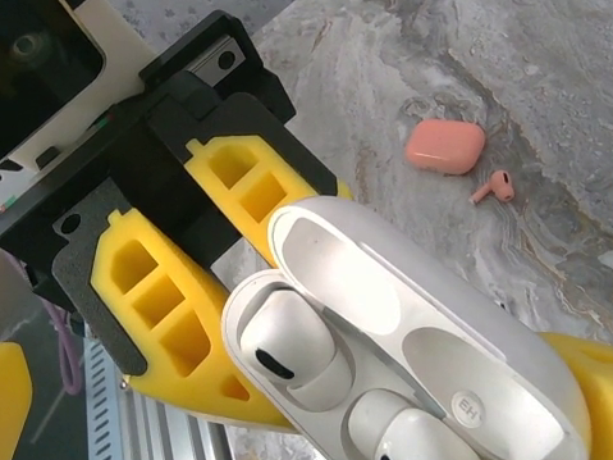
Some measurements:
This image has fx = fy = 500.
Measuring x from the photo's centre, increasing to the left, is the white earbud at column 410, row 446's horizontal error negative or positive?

Negative

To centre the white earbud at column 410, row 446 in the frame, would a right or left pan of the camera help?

Right

